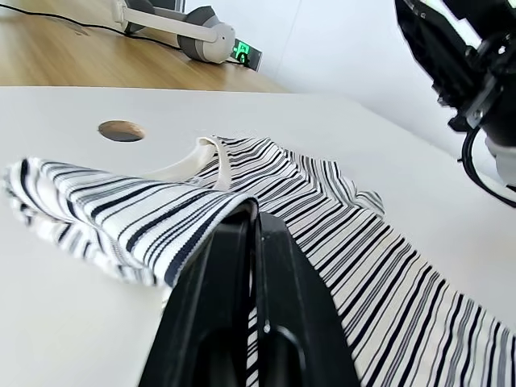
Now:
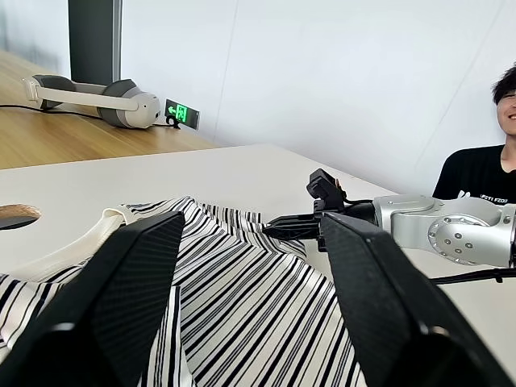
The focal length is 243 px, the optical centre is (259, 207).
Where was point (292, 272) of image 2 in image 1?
[368, 227]
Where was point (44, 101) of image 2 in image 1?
[129, 23]
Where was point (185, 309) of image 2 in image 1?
hidden
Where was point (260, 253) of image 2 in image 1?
[336, 205]
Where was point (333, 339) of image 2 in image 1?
[408, 293]
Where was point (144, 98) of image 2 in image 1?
[224, 29]
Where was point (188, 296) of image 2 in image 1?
hidden
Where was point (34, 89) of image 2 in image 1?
[121, 10]
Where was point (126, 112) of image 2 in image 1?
[205, 43]
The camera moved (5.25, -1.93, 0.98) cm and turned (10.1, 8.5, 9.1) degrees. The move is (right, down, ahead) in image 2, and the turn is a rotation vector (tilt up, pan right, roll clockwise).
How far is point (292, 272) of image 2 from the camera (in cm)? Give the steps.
Match in image 1: (368, 227)
Lens distortion: small
Corrected for the turn = (368, 227) rotated by (-10.1, -8.5, -9.1) degrees = (334, 254)
Shift in x = 334 - 292 = 42 px
Pixels from centre = 334 - 259 = 75 px
Depth = (focal length × move right - pixels from centre × move ahead) / shift = (243 × 5.25 - 75 × 0.98) / 42 = (1275.75 - 73.5) / 42 = 1202.25 / 42 = 28.6 cm
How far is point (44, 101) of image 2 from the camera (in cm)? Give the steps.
Match in image 1: (129, 23)
Lens distortion: small
Corrected for the turn = (129, 23) rotated by (-10.1, -8.5, -9.1) degrees = (71, 93)
Shift in x = 71 - 44 = 27 px
Pixels from centre = 71 - 259 = -188 px
Depth = (focal length × move right - pixels from centre × move ahead) / shift = (243 × 5.25 - (-188) × 0.98) / 27 = (1275.75 - (-184.24)) / 27 = 1459.99 / 27 = 54.1 cm
